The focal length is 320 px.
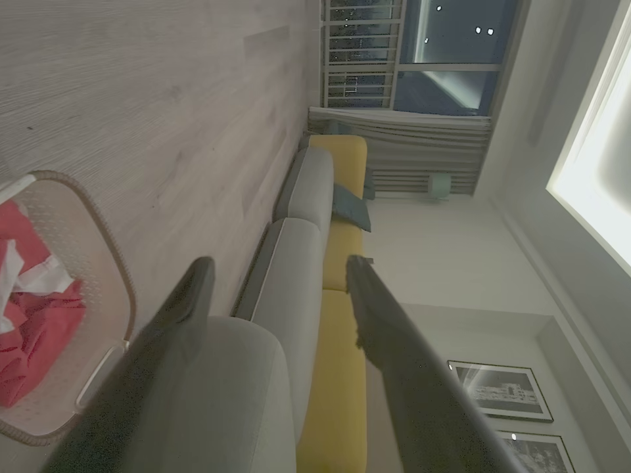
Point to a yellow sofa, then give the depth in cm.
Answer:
(341, 367), 192.2 cm

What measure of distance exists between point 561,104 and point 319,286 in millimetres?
3547

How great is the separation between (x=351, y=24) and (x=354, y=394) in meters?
3.789

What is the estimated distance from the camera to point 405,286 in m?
3.057

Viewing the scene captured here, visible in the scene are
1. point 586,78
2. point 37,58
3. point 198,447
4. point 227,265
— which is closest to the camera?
point 37,58

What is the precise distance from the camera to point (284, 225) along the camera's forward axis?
2008 millimetres

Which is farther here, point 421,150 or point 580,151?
point 421,150

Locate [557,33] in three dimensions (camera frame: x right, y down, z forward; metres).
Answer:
(2.549, -2.147, 3.375)

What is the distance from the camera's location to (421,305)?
2.897 metres

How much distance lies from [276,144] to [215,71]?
1104mm

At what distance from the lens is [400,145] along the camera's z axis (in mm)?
4145

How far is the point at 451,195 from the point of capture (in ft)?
14.906

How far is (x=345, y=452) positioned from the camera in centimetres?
154.1

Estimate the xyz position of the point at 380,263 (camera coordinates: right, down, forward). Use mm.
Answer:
(634, 260, 3235)

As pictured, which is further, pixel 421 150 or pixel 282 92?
pixel 421 150

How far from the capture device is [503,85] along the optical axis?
378.9cm

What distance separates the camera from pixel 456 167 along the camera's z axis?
4.282 m

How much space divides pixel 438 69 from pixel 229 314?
405.4 cm
